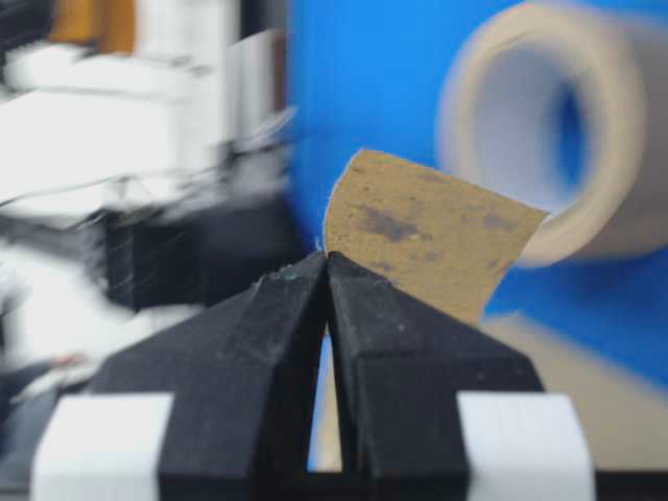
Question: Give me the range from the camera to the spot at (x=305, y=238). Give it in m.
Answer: 0.569 m

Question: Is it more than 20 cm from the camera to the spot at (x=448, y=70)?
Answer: Yes

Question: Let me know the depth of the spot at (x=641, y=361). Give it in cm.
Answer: 26.7 cm

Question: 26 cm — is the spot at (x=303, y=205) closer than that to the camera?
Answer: No

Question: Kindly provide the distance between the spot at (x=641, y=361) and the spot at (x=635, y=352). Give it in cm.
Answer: 0.4 cm

